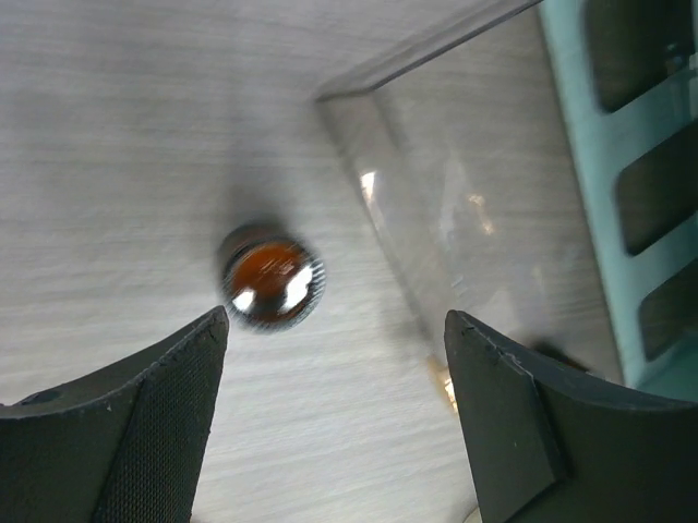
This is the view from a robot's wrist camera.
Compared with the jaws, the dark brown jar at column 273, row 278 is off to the left.
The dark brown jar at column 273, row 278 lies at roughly 20 centimeters from the camera.
